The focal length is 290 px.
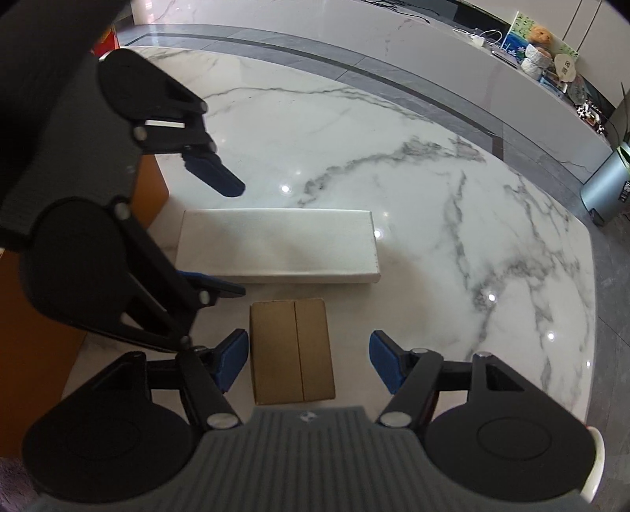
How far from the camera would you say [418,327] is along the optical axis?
230mm

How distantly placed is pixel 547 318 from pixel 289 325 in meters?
0.292

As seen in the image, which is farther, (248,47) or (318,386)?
(248,47)

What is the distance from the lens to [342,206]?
0.276m

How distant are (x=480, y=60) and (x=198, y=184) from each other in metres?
1.472

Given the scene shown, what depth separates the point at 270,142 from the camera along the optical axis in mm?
308

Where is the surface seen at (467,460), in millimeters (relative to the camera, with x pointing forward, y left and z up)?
(42, -31, -37)

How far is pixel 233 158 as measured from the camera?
0.292 meters

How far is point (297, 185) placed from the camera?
0.282 metres

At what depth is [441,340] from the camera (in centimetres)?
22.6

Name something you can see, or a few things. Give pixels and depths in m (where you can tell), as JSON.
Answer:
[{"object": "brown box", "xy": [290, 350], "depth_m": 0.135}, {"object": "white box", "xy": [275, 246], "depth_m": 0.216}, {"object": "grey bin", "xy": [606, 184]}, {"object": "orange-brown panel", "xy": [39, 334]}]

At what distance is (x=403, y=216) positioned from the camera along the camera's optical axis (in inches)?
10.97

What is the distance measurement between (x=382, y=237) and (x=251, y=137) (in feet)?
0.605

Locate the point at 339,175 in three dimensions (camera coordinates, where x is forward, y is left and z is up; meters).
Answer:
(0.294, -0.030, 0.094)

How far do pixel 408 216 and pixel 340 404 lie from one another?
186 millimetres

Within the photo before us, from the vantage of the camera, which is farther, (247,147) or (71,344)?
(247,147)

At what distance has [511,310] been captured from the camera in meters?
0.245

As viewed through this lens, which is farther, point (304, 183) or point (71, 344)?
point (304, 183)
